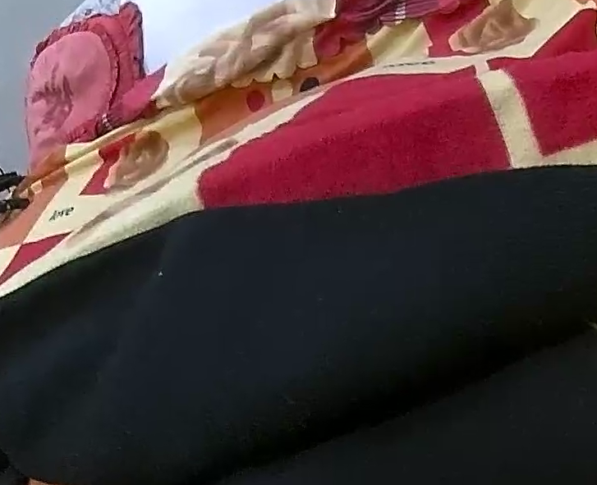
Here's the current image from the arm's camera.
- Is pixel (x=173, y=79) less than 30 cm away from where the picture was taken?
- no
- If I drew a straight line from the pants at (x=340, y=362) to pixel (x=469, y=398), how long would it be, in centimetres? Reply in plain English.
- The distance of the pants at (x=340, y=362) from pixel (x=469, y=398) is about 3.6 cm.
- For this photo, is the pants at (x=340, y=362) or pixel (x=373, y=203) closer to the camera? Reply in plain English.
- Of the pants at (x=340, y=362) and pixel (x=373, y=203), the camera is closer to the pants at (x=340, y=362).
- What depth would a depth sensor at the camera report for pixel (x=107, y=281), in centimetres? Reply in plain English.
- Pixel (x=107, y=281) is at a depth of 23.2 cm.
